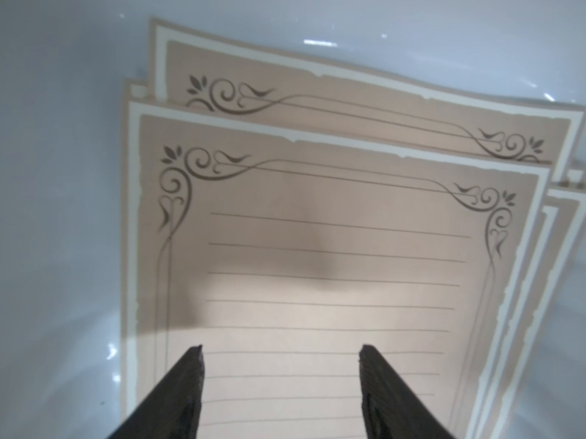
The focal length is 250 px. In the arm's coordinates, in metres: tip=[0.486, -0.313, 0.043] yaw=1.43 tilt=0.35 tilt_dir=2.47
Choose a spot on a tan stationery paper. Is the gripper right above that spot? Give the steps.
Tan stationery paper: pixel (215, 74)
Where the gripper would land: (274, 329)
Error right in the image ≈ -0.021 m
Error up in the image ≈ 0.099 m
Image right, in the arm's axes = (cos(yaw), sin(yaw)) = (cos(1.43), sin(1.43)) = (0.140, 0.990)
Image up, in the arm's axes = (-sin(yaw), cos(yaw)) = (-0.990, 0.140)
Move = error right * image right + error up * image up = -0.021 * (0.140, 0.990) + 0.099 * (-0.990, 0.140) = (-0.101, -0.007) m
Target = tip + move = (0.486, -0.313) + (-0.101, -0.007) = (0.385, -0.320) m
Distance to move = sqrt((-0.101)^2 + (-0.007)^2) = 0.101 m
Lined up (within 0.02 m)? 0.101 >= 0.02, so no
